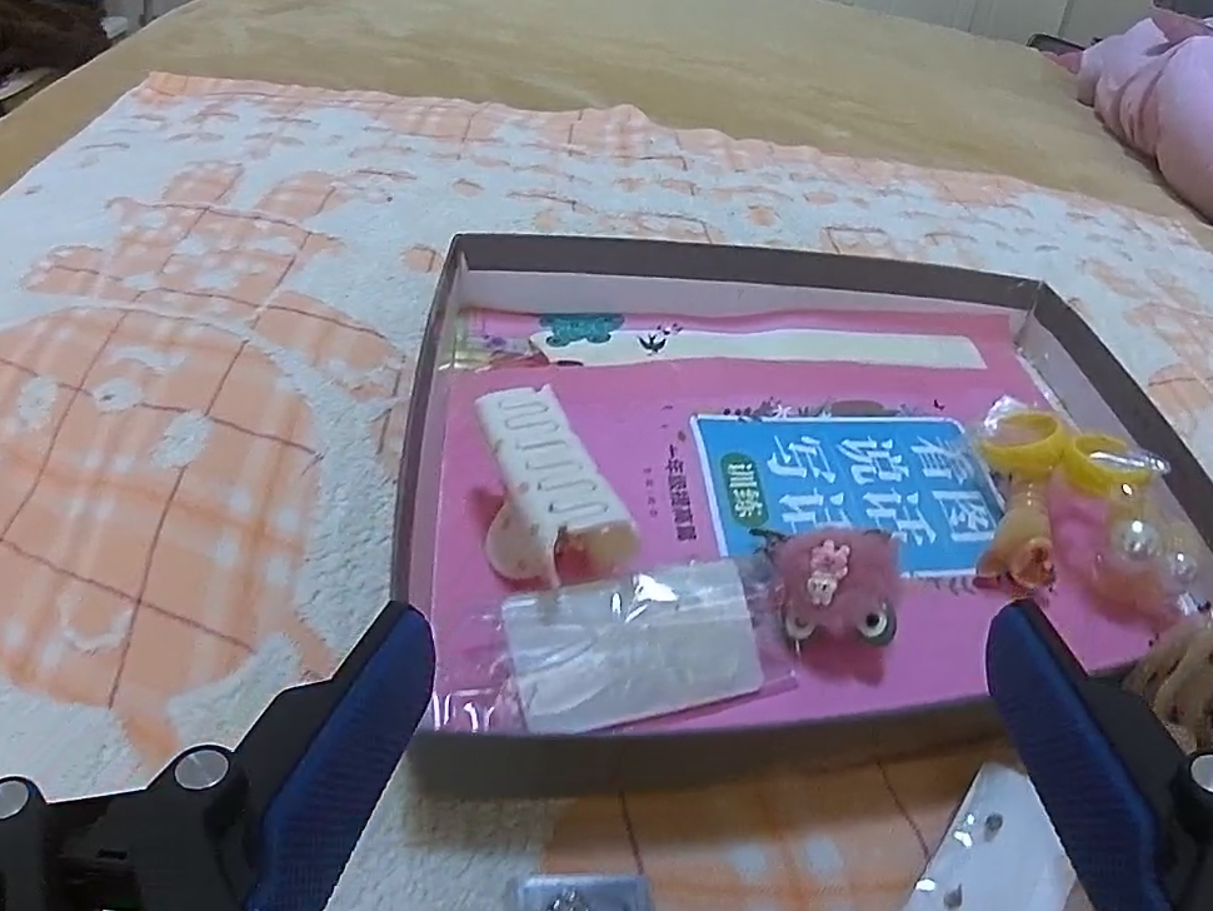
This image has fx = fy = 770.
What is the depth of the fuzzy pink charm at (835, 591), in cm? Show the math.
True size ~ 3.1 cm
Opposite edges: (835, 528), (835, 636)
Apparent size = 636 - 528 = 108 px
Distance = focal length * true size / apparent size = 770 * 3.1 / 108 = 22.1 cm
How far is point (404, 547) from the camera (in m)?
0.190
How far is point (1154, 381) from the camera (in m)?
0.395
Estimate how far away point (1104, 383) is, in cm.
33.7
